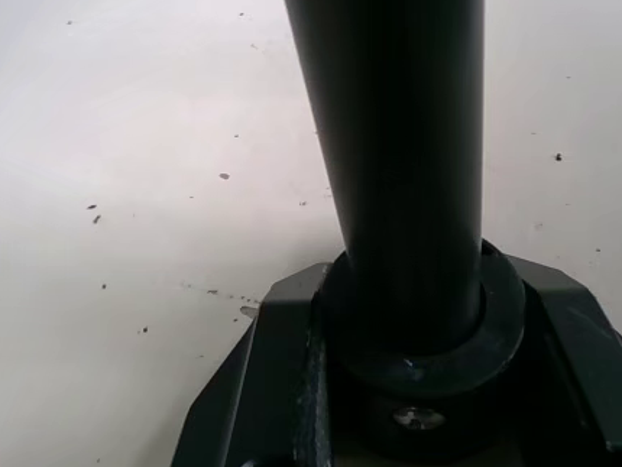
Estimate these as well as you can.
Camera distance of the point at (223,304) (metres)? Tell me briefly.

In camera coordinates, the point at (223,304) has a depth of 0.110 metres.

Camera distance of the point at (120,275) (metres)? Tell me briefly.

In camera coordinates, the point at (120,275) has a depth of 0.118 metres.

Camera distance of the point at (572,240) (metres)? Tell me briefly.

In camera coordinates, the point at (572,240) has a depth of 0.109 metres.

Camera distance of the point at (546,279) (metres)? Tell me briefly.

In camera coordinates, the point at (546,279) has a depth of 0.076 metres.

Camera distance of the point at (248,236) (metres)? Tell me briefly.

In camera coordinates, the point at (248,236) has a depth of 0.120 metres.

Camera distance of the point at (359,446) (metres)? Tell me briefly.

In camera coordinates, the point at (359,446) has a depth of 0.084 metres.

